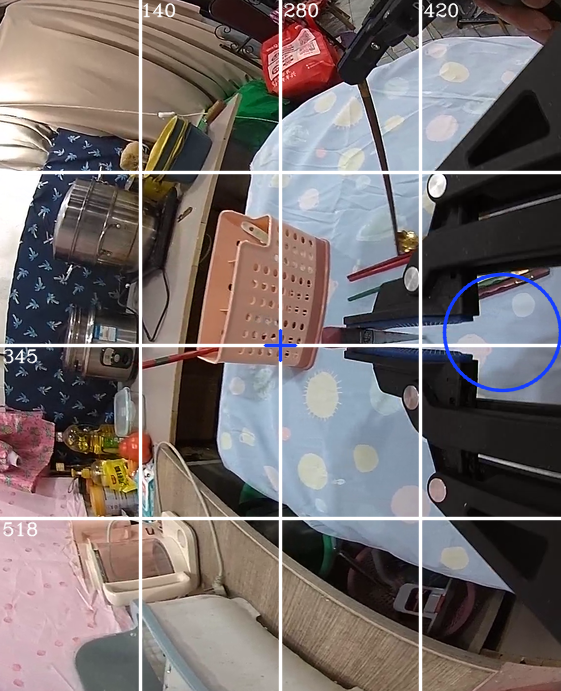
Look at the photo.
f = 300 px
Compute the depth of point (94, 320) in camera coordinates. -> ~0.836 metres
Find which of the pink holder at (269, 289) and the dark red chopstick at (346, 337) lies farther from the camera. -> The pink holder
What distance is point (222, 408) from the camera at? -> ~0.551 metres
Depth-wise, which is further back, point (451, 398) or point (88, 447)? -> Point (88, 447)
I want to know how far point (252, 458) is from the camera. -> ~0.476 metres
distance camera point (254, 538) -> ~0.376 metres
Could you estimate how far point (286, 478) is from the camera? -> ~0.422 metres
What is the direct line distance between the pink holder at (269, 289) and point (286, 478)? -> ~0.275 metres
